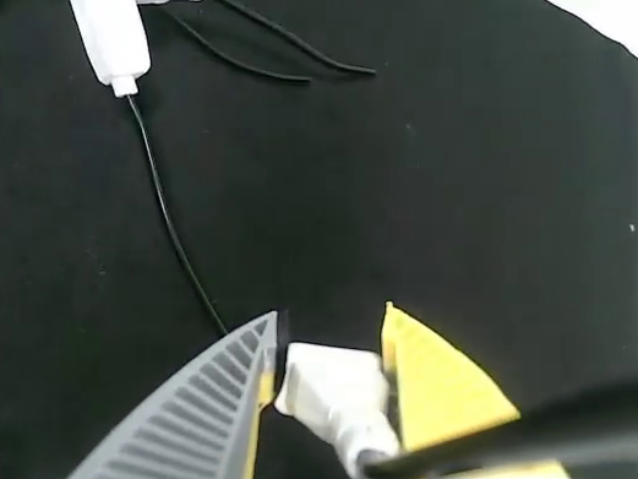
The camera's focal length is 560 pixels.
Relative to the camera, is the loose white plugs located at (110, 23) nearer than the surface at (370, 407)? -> No.
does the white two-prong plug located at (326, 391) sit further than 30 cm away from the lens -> No.
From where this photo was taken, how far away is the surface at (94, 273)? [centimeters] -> 26.0 cm.
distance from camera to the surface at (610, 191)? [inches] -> 20.9 in.
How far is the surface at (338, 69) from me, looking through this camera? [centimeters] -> 35.1 cm.
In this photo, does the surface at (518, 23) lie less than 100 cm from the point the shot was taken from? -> Yes.
